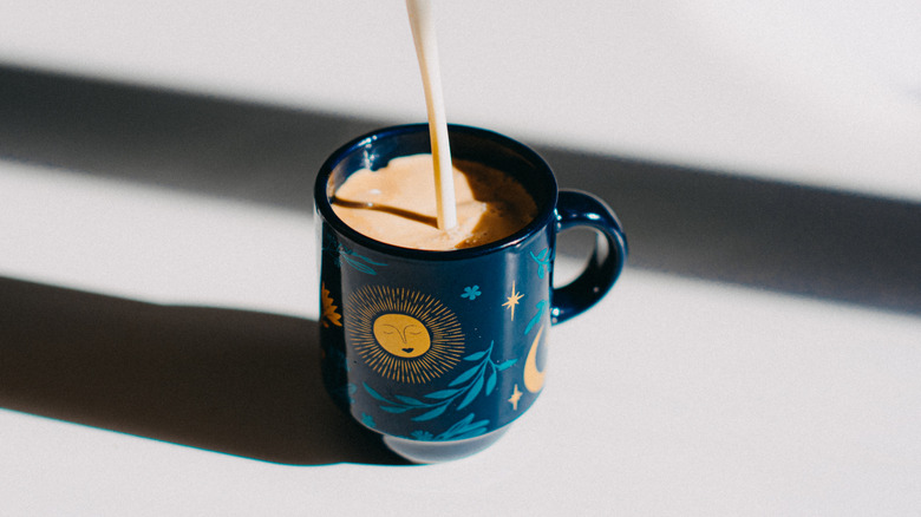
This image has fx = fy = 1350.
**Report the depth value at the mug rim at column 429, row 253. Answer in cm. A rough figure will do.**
44 centimeters

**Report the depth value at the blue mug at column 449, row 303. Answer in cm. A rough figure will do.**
45 centimeters

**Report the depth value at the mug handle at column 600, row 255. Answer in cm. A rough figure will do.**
52 centimeters

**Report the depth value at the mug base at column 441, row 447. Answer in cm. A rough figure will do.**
50 centimeters

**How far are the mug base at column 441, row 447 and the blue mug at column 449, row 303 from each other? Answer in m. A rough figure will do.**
0.07 meters

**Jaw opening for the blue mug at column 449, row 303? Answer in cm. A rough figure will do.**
9 centimeters

